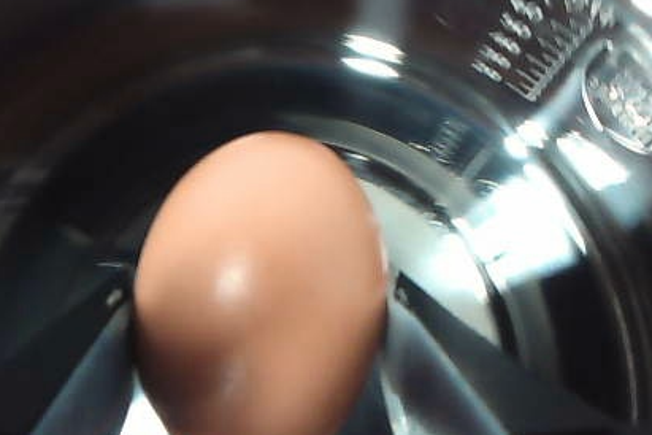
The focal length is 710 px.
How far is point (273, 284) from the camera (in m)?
0.102
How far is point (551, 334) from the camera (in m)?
0.199
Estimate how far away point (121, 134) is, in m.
0.223
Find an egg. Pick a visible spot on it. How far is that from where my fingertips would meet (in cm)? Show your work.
Where the fingertips would meet: pixel (257, 288), depth ≈ 13.4 cm
Egg: pixel (262, 283), depth ≈ 10.2 cm
Ahead = object depth - fingertip depth = 10.2 - 13.4 = -3.2 cm
Right of the fingertips ≈ 0.1 cm
Down from the fingertips ≈ -0.7 cm
Distance = sqrt(ahead^2 + right^2 + down^2) = sqrt((-3.2)^2 + 0.1^2 + (-0.7)^2) = 3.3 cm
